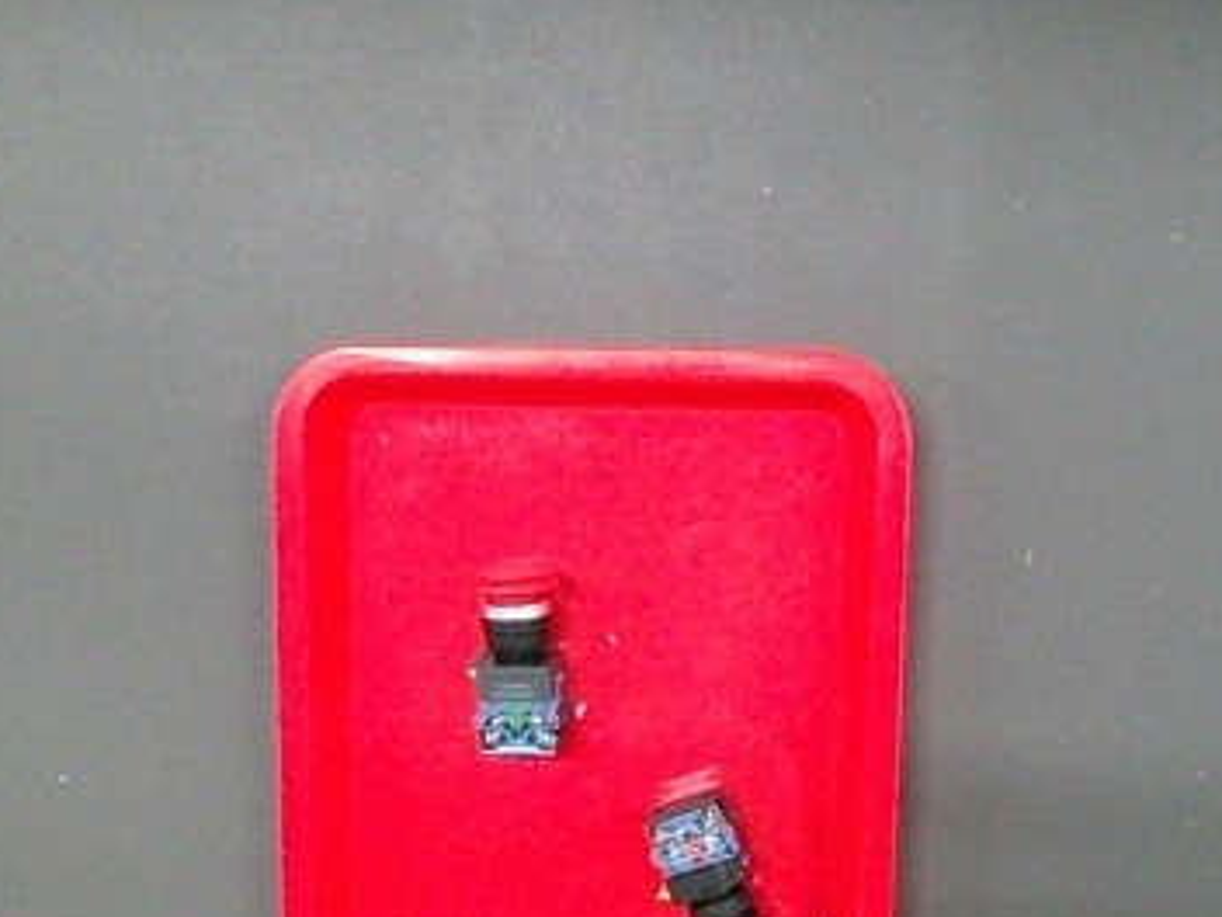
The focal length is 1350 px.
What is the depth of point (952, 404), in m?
0.562
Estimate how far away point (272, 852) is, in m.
0.618
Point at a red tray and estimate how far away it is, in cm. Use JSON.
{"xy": [716, 498], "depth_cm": 57.6}
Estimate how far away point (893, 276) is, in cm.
55.9
